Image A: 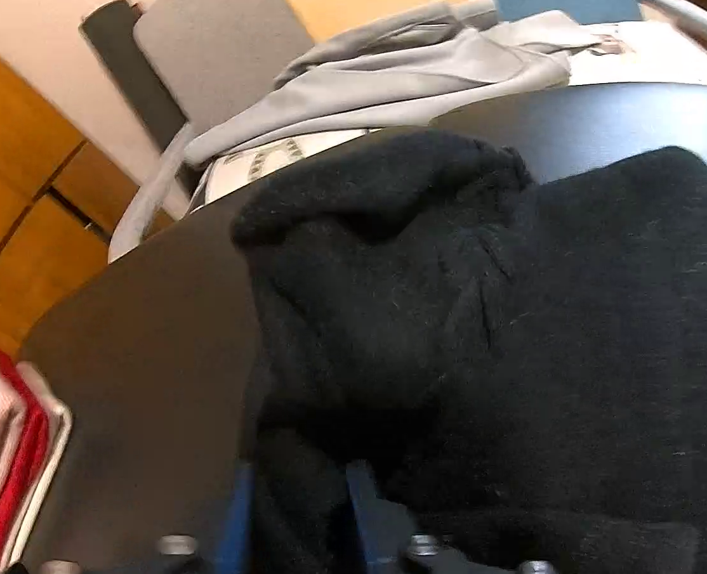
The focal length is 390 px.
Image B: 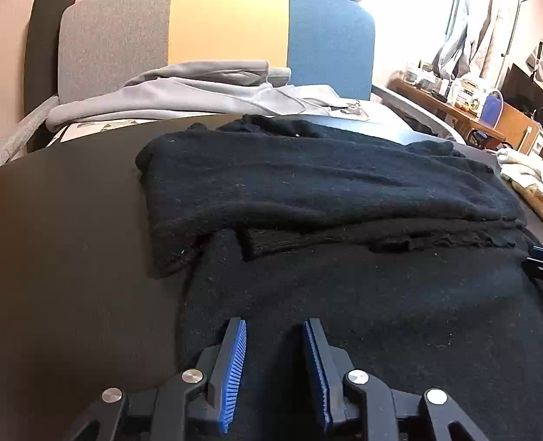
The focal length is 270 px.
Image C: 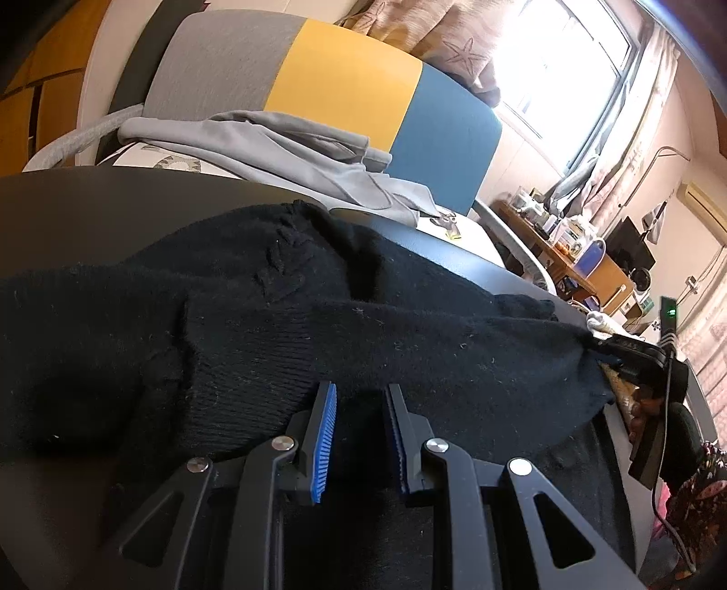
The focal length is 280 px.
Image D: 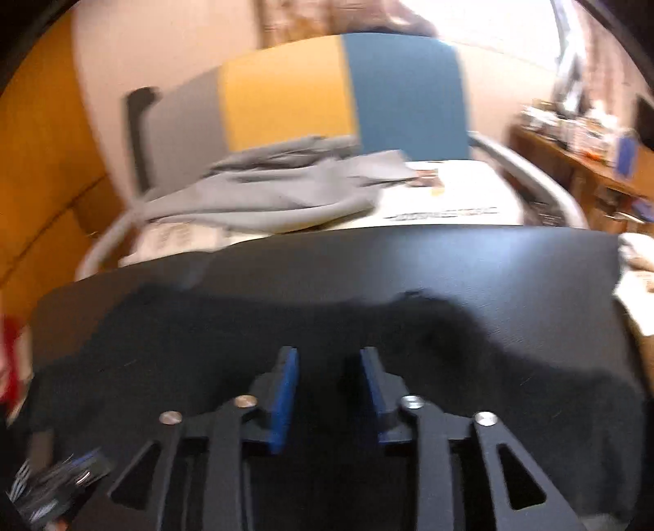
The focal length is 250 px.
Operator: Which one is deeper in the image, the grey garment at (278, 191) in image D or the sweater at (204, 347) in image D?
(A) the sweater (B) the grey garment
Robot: B
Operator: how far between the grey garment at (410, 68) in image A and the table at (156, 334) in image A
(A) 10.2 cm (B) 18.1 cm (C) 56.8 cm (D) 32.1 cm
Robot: C
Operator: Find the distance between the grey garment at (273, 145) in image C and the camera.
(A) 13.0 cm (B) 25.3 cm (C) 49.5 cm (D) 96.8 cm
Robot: C
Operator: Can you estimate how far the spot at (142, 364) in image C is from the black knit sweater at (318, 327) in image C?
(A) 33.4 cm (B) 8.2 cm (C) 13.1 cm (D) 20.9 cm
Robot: B
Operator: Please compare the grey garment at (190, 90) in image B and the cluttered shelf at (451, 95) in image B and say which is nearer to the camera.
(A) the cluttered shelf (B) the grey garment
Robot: B
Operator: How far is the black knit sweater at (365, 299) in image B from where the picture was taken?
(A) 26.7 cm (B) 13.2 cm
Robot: B
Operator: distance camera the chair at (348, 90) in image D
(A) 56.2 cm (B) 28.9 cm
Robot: A
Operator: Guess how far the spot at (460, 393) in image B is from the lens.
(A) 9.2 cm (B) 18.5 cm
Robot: A
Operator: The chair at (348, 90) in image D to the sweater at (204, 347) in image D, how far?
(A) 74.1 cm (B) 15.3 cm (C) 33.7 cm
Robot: A
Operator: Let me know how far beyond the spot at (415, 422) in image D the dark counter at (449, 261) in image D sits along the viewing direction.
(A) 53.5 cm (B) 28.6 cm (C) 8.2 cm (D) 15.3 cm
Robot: D
